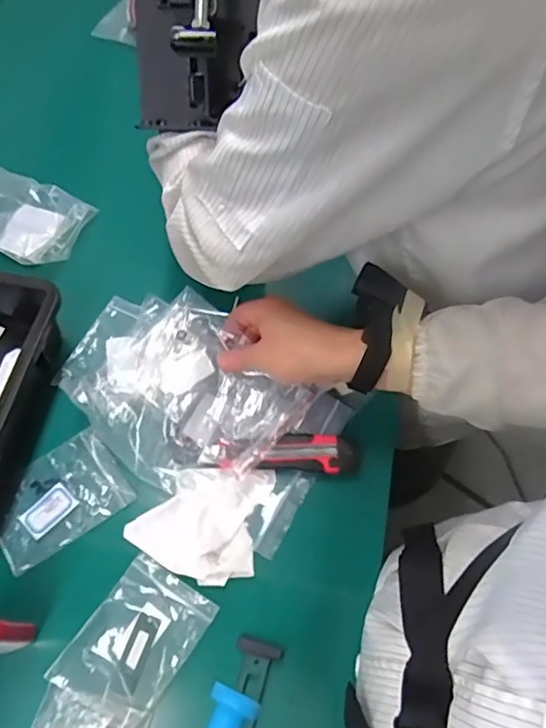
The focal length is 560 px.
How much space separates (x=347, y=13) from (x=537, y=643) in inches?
13.53

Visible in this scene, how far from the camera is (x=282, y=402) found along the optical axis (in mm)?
583

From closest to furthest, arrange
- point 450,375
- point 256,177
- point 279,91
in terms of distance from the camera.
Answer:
point 279,91, point 256,177, point 450,375

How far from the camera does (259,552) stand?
1.748ft

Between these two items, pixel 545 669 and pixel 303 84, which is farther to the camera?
pixel 303 84

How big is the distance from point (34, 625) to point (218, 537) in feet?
0.615

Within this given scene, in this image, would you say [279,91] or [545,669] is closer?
[545,669]

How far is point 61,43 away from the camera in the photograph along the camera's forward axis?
1.007 meters

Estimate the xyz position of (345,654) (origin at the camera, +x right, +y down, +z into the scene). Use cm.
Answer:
(7.3, 29.3, 55.2)

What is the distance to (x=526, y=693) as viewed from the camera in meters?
0.269

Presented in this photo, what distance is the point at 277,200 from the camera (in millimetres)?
428

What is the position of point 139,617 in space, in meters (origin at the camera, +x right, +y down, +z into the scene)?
(-0.123, 0.232, 0.502)

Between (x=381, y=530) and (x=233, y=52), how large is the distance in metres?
0.479

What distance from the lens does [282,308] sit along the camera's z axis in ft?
1.773

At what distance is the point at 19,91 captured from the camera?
1029 mm

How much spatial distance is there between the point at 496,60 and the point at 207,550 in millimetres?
444

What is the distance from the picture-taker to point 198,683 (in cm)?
48.2

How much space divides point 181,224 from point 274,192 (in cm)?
11.2

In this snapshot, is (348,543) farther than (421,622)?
Yes

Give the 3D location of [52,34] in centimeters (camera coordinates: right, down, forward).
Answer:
(-38.3, -57.3, 99.7)

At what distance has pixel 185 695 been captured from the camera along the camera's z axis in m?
0.477

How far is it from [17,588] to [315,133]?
1.543ft

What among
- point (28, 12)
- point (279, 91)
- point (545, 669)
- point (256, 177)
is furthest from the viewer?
point (28, 12)
